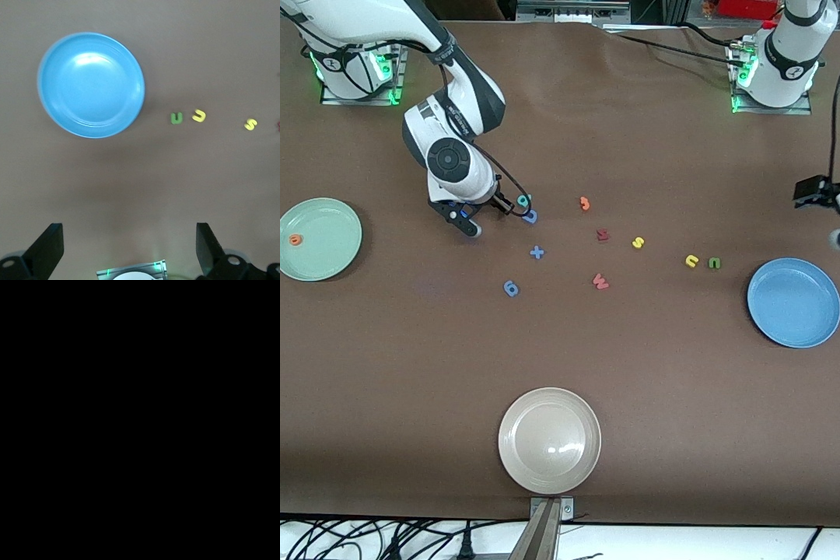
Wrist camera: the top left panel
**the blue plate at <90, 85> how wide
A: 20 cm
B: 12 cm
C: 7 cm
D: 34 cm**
A: 20 cm

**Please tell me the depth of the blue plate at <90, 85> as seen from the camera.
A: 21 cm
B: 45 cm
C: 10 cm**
B: 45 cm

